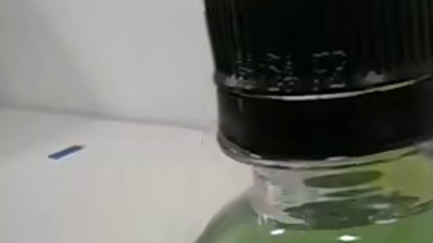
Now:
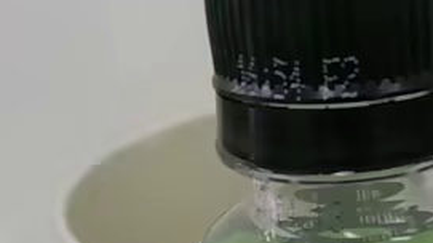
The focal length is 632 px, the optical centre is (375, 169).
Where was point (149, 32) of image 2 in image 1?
out of view
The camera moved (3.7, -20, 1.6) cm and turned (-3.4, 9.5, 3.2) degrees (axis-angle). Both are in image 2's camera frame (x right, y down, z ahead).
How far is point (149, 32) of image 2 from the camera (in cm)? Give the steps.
In image 1: out of view, so can't triangulate
Depth by eye ≈ 44.7 cm
